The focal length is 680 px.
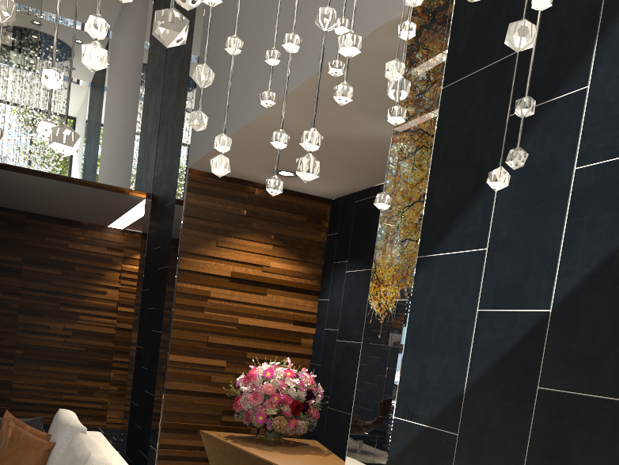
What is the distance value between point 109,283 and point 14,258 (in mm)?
1258

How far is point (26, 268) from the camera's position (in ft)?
29.9

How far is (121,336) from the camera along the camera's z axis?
9506 millimetres

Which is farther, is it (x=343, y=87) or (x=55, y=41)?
(x=343, y=87)

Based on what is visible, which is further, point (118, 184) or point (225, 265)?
point (118, 184)

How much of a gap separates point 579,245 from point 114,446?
733 cm

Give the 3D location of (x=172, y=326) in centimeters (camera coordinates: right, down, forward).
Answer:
(-111, 75, 555)

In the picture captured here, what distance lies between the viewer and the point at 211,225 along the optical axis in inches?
228

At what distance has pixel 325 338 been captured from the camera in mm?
5841

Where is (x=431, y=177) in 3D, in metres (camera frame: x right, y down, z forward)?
(0.41, -0.17, 2.46)

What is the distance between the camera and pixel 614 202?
5.64 ft

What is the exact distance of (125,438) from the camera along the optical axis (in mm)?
6657

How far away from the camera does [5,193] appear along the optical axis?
8.03 meters

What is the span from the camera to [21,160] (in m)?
6.52

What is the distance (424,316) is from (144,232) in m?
5.22

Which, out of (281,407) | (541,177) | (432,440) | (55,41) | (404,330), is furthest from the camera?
(281,407)

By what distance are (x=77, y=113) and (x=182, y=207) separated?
1776 mm

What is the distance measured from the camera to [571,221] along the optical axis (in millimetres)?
1825

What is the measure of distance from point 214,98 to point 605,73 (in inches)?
148

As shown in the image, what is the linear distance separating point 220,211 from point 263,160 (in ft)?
2.53

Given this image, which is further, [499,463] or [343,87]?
[499,463]

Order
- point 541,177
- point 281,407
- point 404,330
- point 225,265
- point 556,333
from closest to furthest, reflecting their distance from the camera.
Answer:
point 556,333
point 541,177
point 404,330
point 281,407
point 225,265

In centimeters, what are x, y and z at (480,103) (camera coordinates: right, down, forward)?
(52, -37, 230)
